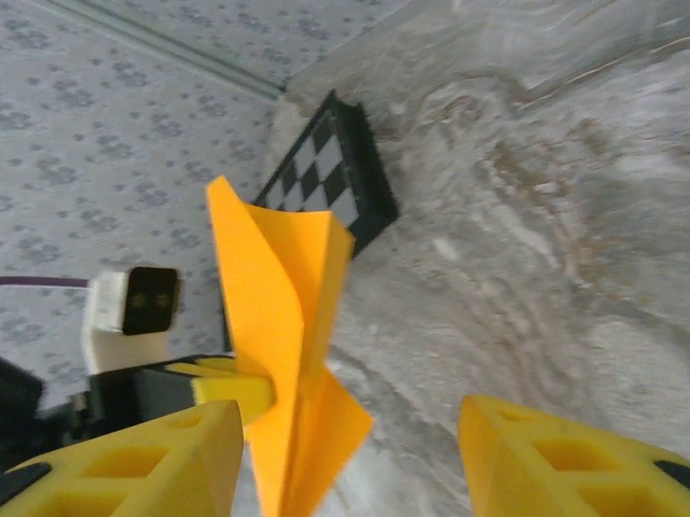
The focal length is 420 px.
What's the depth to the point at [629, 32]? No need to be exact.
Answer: I'd estimate 0.27 m.
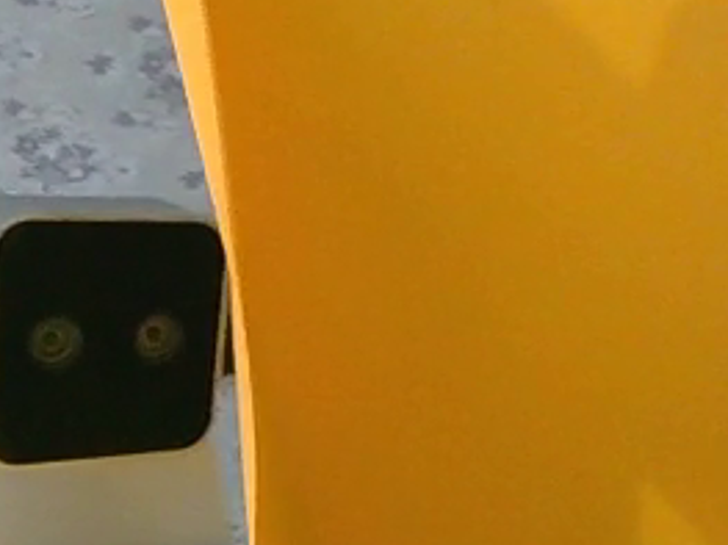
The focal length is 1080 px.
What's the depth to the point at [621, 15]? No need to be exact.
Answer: I'd estimate 0.10 m.
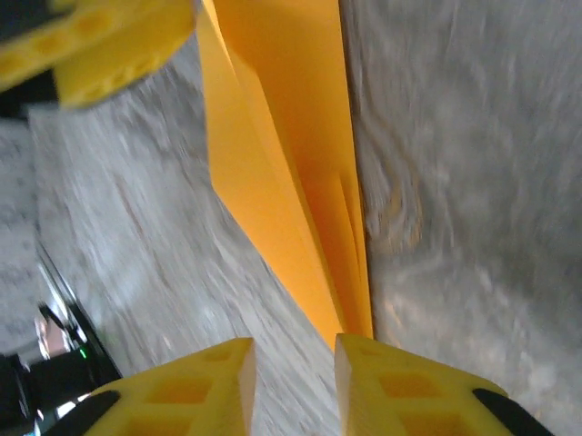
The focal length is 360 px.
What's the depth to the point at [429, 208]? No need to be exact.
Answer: I'd estimate 0.12 m.
